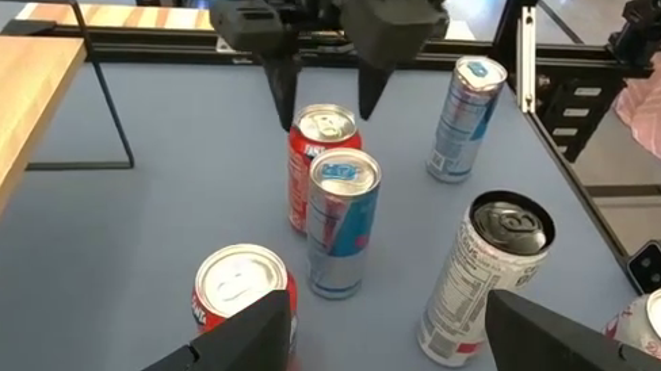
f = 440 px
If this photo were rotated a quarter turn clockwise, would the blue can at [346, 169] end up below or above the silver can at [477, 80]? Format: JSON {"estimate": "above"}
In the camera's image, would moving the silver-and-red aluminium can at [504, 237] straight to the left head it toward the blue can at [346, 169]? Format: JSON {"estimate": "yes"}
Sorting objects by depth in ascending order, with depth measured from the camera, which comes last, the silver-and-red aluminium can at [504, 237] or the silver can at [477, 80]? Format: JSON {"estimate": "the silver can"}
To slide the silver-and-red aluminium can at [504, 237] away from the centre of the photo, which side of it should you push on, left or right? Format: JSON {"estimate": "left"}
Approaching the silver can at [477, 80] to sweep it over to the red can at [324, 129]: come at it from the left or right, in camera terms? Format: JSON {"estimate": "right"}
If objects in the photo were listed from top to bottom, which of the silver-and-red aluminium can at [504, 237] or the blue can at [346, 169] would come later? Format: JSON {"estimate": "the silver-and-red aluminium can"}
